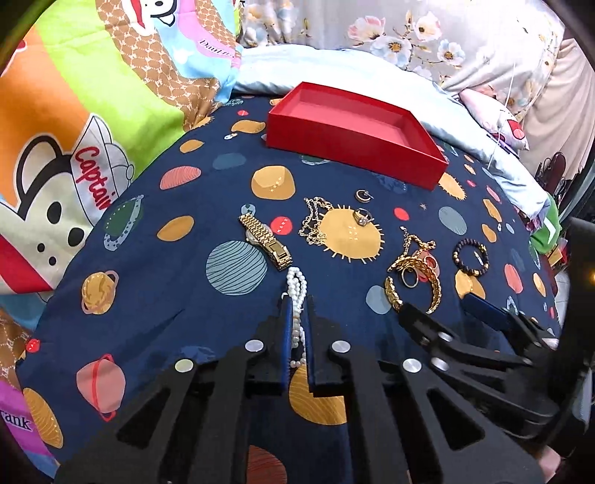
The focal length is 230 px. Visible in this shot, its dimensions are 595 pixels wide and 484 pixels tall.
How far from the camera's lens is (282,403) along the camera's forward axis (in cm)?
11.6

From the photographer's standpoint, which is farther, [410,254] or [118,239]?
[410,254]

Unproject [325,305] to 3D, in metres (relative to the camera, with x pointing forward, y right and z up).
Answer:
(0.163, 0.020, -0.046)

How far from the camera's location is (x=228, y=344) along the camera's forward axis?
13.4 centimetres

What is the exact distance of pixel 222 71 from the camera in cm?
35.5

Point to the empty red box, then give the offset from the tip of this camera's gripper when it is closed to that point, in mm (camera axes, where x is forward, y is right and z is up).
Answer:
[353,148], offset (128, 69, 149)

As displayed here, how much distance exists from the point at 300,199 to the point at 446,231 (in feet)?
0.59

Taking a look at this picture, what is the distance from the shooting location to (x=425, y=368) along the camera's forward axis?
2.45 inches

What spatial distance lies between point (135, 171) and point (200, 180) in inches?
3.85

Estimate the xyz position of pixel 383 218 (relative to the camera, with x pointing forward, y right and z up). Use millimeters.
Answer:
(232, 91, 25)

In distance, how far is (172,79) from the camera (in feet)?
0.96

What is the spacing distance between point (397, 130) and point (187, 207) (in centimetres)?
42.7

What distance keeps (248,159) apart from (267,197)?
73mm

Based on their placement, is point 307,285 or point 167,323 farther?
point 307,285

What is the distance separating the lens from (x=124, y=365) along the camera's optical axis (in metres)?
0.11

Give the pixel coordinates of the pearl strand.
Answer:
(296, 293)

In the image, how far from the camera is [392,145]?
0.24 meters

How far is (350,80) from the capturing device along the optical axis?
1.706 ft

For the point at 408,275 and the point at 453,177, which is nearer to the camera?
the point at 408,275
